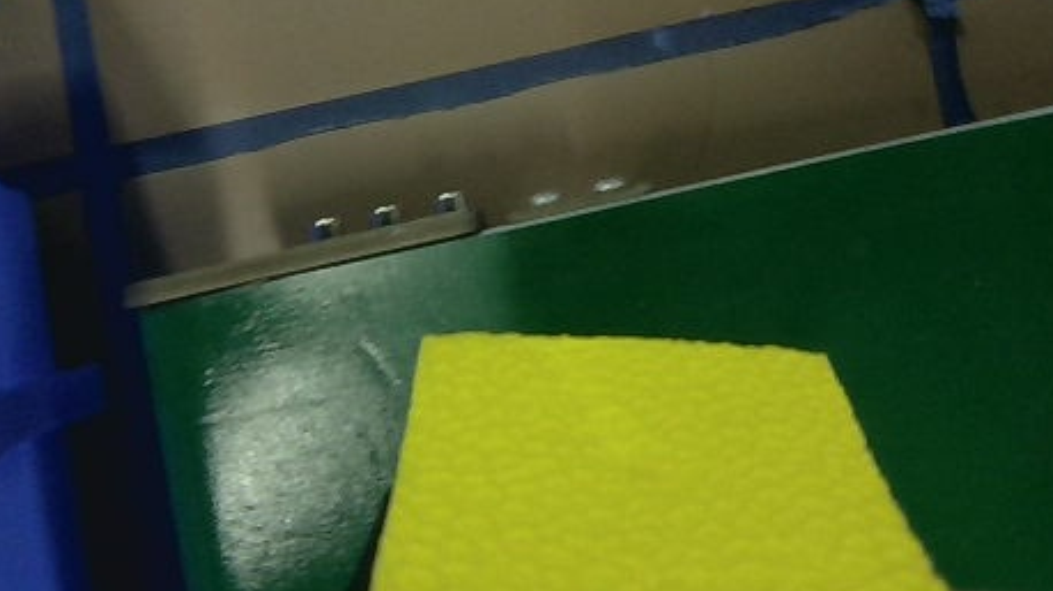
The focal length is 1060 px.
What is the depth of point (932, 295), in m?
0.220
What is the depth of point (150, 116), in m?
0.298
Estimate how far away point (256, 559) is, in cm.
22.5
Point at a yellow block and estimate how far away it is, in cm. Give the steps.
Location: (633, 523)
Edges: (387, 520), (904, 520)
Span in pixels = 904 − 387 = 517 px
Actual span ≈ 6.4 cm
Depth = focal length × actual span ÷ span in pixels = 1060 × 6.4 ÷ 517 = 13.1 cm
